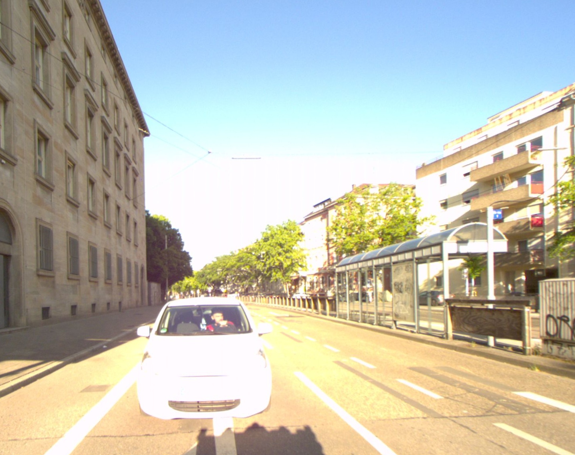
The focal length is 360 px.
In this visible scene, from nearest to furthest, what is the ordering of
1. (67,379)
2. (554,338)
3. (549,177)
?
1. (67,379)
2. (554,338)
3. (549,177)

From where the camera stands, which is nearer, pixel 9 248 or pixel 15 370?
pixel 15 370

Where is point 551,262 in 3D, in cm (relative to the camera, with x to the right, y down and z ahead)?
(2075, 335, 3505)

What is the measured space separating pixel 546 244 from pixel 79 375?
125ft

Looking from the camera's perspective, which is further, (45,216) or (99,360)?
(45,216)

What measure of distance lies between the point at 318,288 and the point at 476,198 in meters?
33.0

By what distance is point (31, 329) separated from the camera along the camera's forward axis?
1241 centimetres

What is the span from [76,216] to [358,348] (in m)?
16.3

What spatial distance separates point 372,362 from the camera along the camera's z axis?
27.3 ft

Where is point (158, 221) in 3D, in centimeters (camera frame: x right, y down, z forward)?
(-2006, -116, 5468)

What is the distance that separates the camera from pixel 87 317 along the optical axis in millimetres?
18917

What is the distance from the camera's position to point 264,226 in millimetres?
69480

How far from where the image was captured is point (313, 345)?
10792 millimetres

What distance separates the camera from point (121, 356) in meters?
8.82

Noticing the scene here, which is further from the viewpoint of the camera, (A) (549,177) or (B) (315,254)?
(B) (315,254)

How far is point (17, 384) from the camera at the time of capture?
5481 mm

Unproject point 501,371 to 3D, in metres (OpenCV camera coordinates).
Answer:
(3.96, 2.78, 7.56)

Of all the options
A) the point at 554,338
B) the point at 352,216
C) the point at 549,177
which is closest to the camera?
the point at 554,338

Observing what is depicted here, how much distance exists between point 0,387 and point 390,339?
1059 cm

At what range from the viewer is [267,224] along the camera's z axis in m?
69.9

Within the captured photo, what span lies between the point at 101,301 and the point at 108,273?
2.54m

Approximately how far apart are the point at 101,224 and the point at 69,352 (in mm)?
16144

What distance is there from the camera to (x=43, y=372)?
6.44 m
